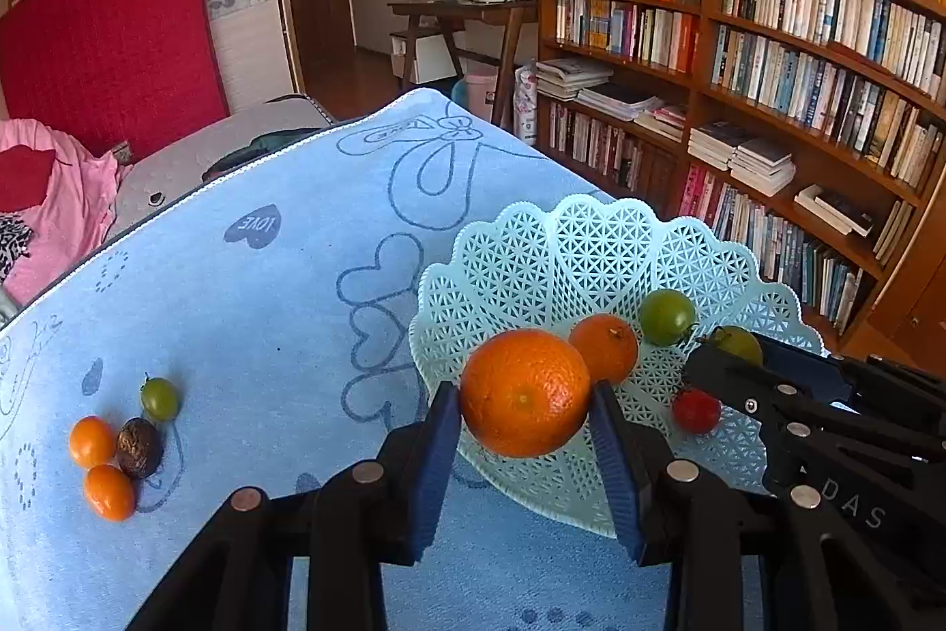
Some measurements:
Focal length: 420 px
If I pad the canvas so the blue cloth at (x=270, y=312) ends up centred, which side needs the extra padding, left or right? left
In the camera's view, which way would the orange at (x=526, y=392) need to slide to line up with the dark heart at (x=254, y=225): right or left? left
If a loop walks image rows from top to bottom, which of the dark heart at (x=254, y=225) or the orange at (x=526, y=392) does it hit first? the dark heart
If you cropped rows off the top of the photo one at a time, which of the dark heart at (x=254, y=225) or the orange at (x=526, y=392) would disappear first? the dark heart
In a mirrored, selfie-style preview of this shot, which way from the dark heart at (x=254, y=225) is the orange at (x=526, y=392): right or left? left
